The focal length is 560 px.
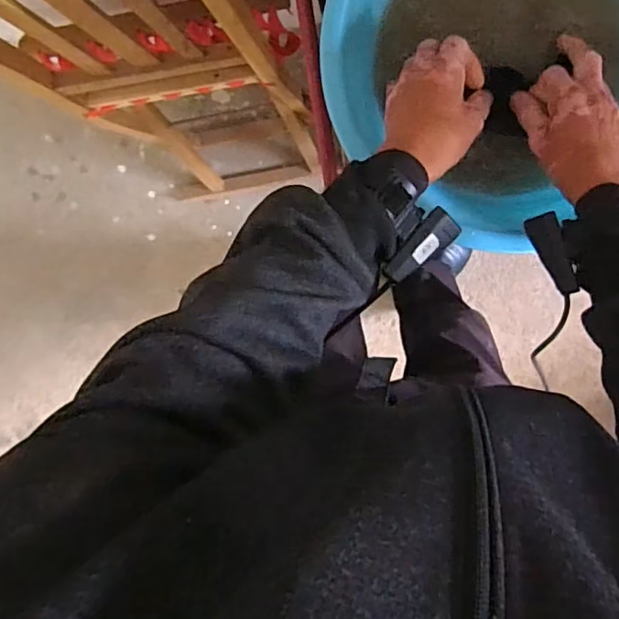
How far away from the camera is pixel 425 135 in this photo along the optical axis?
1.359 ft

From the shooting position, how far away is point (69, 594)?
223 mm

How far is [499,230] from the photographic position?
502mm

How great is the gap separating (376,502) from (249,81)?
29.09 inches

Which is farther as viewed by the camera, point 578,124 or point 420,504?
point 578,124

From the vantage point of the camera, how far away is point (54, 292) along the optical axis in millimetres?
1553

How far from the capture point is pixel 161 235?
4.737ft

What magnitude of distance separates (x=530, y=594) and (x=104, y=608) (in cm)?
15.3

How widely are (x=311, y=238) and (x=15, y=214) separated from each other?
1.357m

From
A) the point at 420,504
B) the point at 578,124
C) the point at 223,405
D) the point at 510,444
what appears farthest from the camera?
the point at 578,124

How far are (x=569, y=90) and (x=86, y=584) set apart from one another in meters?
0.446

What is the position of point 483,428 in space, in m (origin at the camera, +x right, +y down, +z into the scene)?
(0.096, 0.061, 0.303)

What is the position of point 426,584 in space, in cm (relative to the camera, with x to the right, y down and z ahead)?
(4.8, 10.2, 23.4)

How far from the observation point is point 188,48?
732 millimetres

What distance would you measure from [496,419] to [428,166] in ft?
0.640

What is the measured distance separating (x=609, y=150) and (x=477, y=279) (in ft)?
3.261

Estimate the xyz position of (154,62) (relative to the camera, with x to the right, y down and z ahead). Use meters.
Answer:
(-0.205, -0.343, 0.766)

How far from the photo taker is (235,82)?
843 millimetres

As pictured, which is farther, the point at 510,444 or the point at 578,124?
the point at 578,124

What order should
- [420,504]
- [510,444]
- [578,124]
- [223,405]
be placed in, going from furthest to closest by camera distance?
[578,124] > [223,405] > [510,444] > [420,504]

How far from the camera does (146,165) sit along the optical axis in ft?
4.599

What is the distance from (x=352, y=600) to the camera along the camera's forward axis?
222 millimetres
